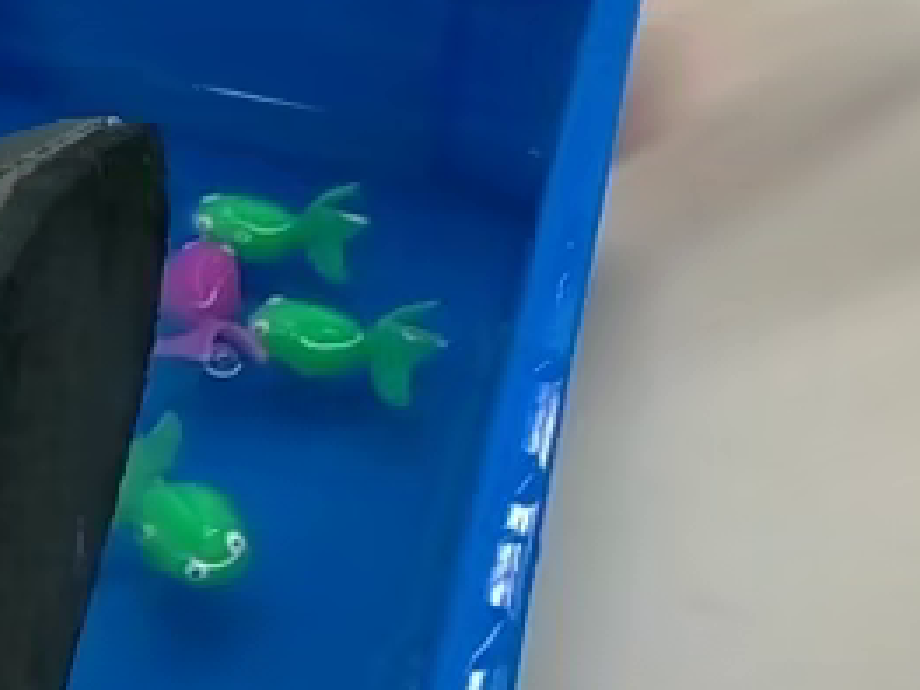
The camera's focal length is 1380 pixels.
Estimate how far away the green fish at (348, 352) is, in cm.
28.3
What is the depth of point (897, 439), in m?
0.320
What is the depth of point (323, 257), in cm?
31.2
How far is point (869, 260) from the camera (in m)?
0.372
